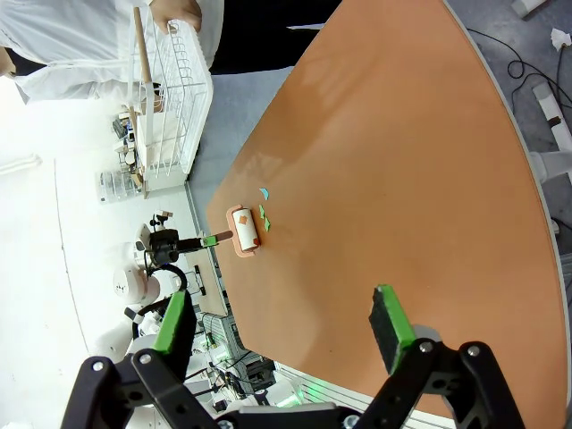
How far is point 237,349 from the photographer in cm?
232.0

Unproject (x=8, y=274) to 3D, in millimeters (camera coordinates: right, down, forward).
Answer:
(-4004, 777, 3366)

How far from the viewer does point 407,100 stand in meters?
0.35

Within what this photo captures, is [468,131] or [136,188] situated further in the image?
[136,188]

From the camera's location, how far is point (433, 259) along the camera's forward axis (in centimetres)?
35.6

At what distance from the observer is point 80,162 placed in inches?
173.61

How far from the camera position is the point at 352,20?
0.39 m

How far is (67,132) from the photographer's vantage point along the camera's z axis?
378.8cm

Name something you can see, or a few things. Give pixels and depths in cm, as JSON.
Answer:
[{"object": "table", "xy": [402, 179], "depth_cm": 38.2}]

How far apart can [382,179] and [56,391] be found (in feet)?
16.54

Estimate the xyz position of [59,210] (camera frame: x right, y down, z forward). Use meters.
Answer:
(-3.442, -0.157, 4.061)

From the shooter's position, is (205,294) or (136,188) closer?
(205,294)

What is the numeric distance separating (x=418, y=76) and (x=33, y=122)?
15.636 feet

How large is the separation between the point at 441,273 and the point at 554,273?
0.476 ft

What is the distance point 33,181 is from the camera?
12.838ft

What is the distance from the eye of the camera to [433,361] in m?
0.09

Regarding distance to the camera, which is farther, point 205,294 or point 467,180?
point 205,294

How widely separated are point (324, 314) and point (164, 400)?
22.37 inches
